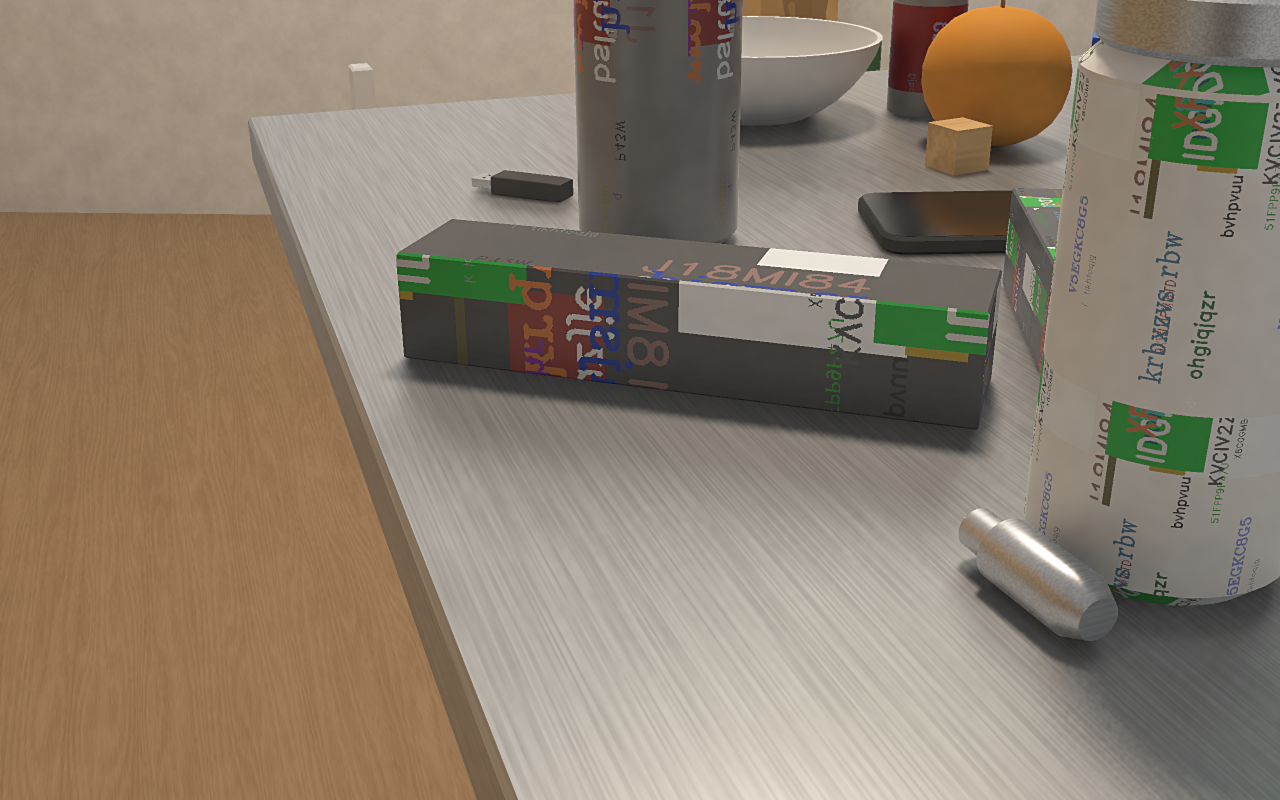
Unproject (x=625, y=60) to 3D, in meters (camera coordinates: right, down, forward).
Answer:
(-0.006, -0.140, 0.566)

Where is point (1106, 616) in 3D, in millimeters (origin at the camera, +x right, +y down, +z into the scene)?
(110, 51, 323)

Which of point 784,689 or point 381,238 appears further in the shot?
point 381,238

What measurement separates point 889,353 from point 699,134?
180 mm

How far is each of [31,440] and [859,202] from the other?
1890 mm

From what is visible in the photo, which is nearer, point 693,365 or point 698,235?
point 693,365

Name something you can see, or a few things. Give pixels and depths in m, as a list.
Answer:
- plug (1040, 575): 0.330 m
- block (958, 146): 0.723 m

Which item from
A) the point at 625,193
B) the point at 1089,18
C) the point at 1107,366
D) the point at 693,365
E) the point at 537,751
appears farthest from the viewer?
the point at 1089,18

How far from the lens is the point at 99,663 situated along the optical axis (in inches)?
64.37

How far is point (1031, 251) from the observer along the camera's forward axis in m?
0.505

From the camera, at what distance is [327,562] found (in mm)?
1846

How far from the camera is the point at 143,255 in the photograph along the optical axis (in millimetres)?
3082

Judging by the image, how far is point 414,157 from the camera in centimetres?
77.3

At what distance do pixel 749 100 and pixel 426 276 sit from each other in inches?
14.82

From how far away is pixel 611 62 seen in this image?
1.867ft

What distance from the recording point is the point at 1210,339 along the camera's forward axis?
0.310m

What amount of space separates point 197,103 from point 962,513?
3.188 metres

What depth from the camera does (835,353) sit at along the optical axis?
444 mm
